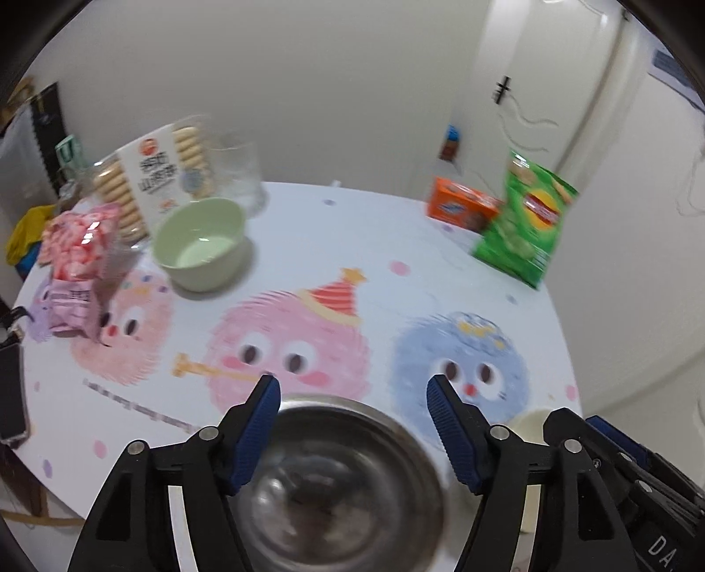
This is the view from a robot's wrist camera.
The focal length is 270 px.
Input: Report the depth value at the point at (494, 435).
Output: 3in.
Input: What distance separates the point at (281, 237) from the camera?
Output: 13in.
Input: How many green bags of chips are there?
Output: Just one
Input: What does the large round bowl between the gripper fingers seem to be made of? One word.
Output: Metal
Input: What's the distance to the biscuit pack at pixel (152, 177) from the camera position?
Output: 10in.
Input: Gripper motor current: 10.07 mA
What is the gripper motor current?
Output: The gripper motor current is 10.07 mA.
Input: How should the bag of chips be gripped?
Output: Gently, to avoid crushing the contents
